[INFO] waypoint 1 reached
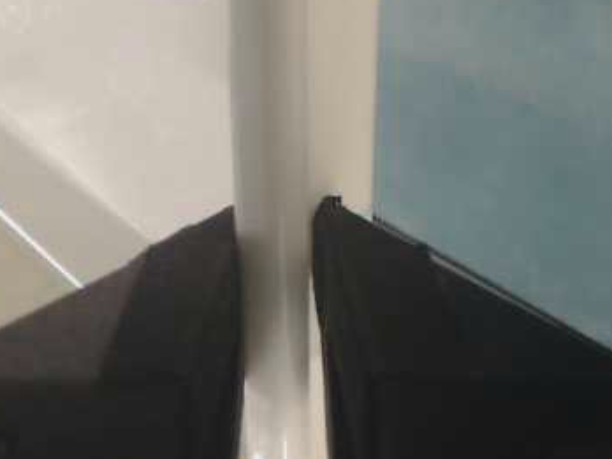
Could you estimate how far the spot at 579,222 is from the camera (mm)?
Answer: 692 mm
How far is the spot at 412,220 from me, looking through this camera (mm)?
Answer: 818 mm
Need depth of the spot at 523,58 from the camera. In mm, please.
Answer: 679 mm
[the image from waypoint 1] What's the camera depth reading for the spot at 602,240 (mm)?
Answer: 683 mm
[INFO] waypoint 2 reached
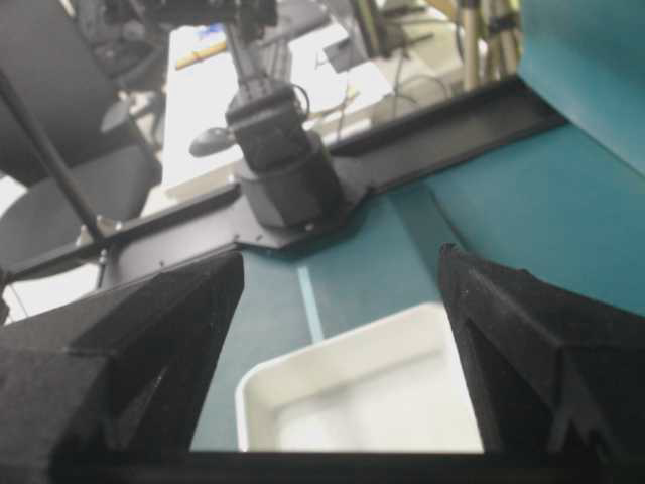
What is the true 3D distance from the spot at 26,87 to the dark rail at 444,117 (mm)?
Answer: 1174 mm
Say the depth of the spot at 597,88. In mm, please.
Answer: 769 mm
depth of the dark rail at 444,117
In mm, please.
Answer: 939 mm
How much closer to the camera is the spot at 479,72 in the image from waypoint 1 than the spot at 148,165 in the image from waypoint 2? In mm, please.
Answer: 1016 mm
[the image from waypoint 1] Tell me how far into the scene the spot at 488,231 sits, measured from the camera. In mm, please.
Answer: 761 mm
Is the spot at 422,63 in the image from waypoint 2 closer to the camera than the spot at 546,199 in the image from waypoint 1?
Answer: no
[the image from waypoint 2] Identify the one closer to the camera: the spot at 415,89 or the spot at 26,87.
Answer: the spot at 415,89
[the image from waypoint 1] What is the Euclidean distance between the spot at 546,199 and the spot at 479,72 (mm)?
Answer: 87 mm
